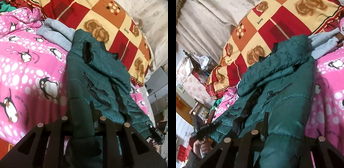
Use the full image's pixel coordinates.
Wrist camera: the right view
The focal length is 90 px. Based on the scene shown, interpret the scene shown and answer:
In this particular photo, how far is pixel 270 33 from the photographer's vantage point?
519 mm

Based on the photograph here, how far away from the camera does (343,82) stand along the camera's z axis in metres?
0.130

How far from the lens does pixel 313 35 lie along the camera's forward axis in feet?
1.118

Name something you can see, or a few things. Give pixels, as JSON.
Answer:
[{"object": "pale curtain", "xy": [203, 21]}]

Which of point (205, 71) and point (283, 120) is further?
point (205, 71)

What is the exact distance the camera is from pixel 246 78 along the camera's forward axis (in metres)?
0.434

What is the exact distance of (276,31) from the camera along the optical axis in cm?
48.9

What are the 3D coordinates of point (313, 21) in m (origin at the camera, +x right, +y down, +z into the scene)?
(0.258, -0.339, 0.313)

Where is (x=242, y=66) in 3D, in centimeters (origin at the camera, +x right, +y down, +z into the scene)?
(-16.2, -16.4, 78.9)

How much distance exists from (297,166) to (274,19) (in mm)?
648

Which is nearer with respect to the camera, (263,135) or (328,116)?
(263,135)

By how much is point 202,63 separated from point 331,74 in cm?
164.0

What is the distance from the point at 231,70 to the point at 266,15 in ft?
2.002

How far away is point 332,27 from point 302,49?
23.2cm

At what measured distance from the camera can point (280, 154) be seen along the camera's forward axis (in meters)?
0.048

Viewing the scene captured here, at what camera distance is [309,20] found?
1.073ft

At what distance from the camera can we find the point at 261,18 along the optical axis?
52.2 centimetres

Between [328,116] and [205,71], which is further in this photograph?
[205,71]
